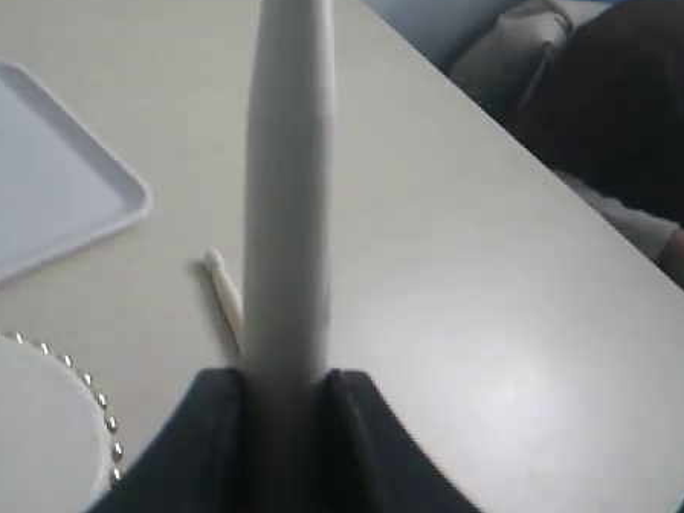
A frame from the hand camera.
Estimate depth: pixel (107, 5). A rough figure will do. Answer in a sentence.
From where the picture was taken, pixel (107, 5) is about 73 cm away.
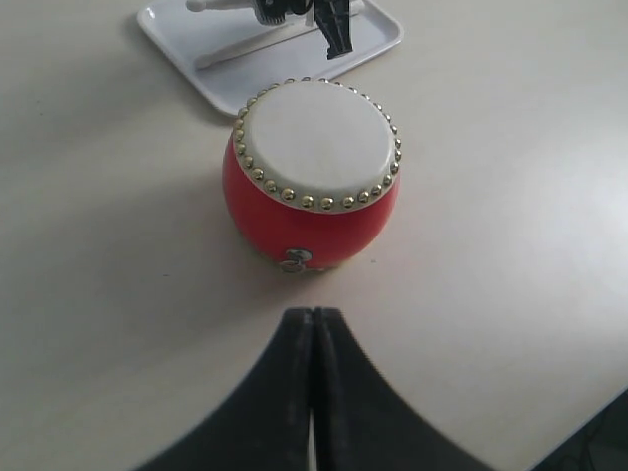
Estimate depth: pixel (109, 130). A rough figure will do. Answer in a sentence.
From where the picture was taken, pixel (109, 130) is about 45 cm away.
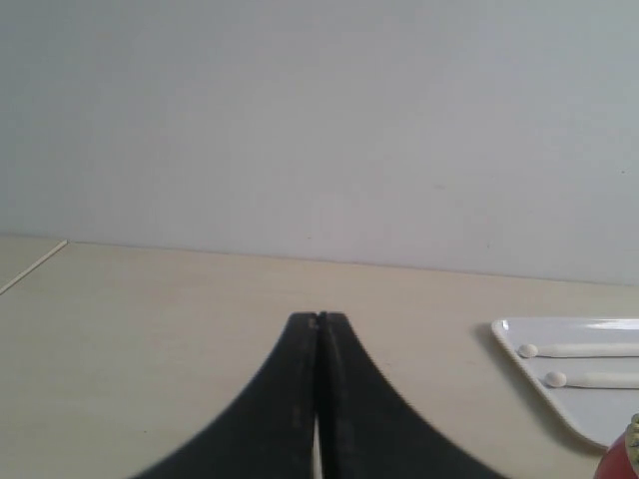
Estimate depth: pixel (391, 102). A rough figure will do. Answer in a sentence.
From where the picture was taken, pixel (391, 102) is about 62 cm away.
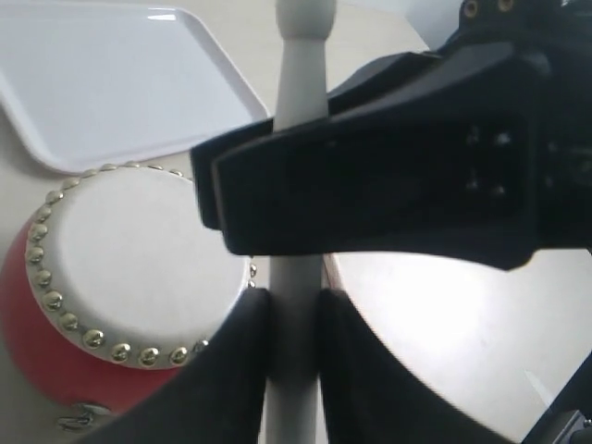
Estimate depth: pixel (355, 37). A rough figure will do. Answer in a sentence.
From where the picture was taken, pixel (355, 37) is about 81 cm away.
